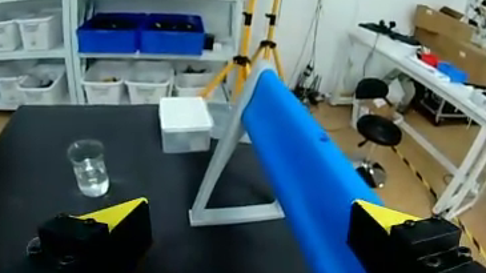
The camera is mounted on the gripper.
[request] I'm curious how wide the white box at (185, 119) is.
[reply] 10.5 cm.
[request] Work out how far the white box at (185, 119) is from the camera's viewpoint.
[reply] 56.8 cm.
